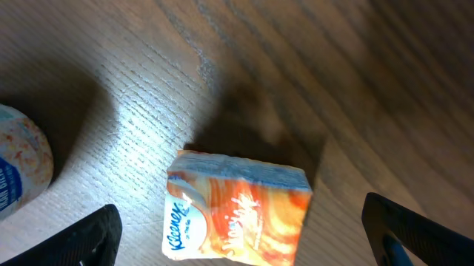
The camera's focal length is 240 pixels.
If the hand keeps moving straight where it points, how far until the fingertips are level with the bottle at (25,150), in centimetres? 3.7 cm
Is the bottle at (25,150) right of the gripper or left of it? Left
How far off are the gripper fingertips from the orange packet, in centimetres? 2.1 cm
